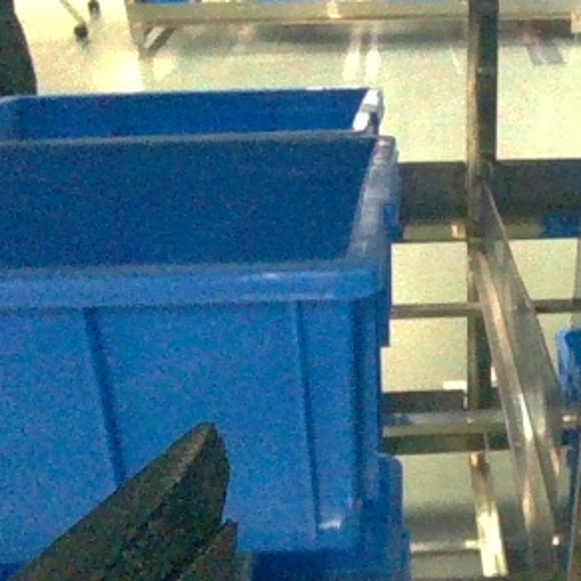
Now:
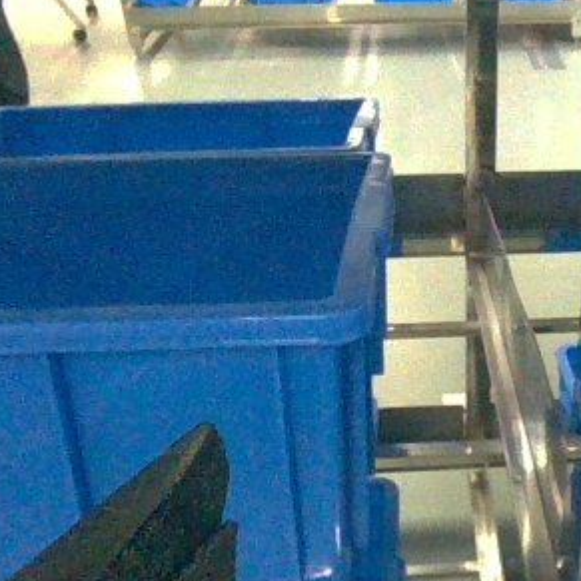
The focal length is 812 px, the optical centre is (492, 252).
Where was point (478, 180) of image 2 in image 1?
[478, 168]
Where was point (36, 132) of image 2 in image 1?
[50, 118]
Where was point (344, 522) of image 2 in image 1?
[355, 473]
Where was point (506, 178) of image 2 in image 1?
[506, 166]
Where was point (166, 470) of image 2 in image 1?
on the gripper
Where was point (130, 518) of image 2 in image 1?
on the gripper
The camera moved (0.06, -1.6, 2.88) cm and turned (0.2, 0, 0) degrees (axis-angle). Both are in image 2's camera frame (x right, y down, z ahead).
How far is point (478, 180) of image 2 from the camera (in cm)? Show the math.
Match in image 1: (478, 168)
Lens distortion: small
Corrected for the turn = (478, 168) rotated by (-0.2, 0, 0) degrees = (478, 171)
Parallax in y = 171 - 180 = -9 px, too small to triangulate
Depth by eye: about 105.4 cm
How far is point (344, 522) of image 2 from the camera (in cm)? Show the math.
Match in image 1: (355, 473)
Lens distortion: small
Corrected for the turn = (355, 473) rotated by (-0.2, 0, 0) degrees = (355, 476)
Parallax in y = 476 - 522 = -46 px
Pixels from centre = 476 - 252 = 224 px
Depth = (focal length * move down - pixels from centre * move ahead) / parallax = (812 * (-1.6) - 224 * 2.88) / (-46) = (-1299.2 - 645.12) / (-46) = -1944.32 / (-46) = 42.3 cm
